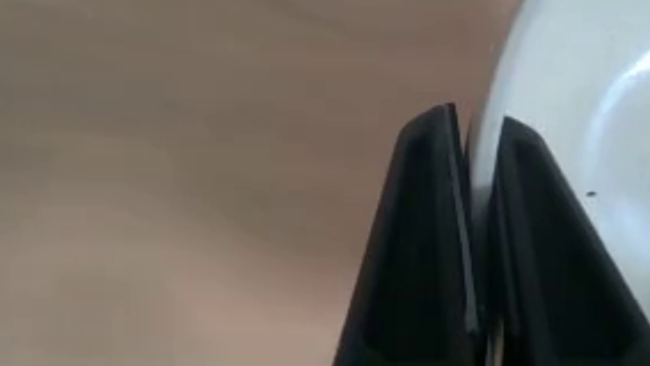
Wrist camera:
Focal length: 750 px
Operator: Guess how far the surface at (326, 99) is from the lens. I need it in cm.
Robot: ~19.4 cm.
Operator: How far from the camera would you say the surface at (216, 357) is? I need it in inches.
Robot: ~6.6 in.
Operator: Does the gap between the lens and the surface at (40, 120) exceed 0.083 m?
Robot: Yes.
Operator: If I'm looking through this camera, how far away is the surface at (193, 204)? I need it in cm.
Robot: ~17.6 cm.
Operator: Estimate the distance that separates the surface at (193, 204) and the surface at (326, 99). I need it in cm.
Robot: ~4.4 cm.
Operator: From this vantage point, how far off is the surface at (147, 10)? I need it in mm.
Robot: ~187 mm.
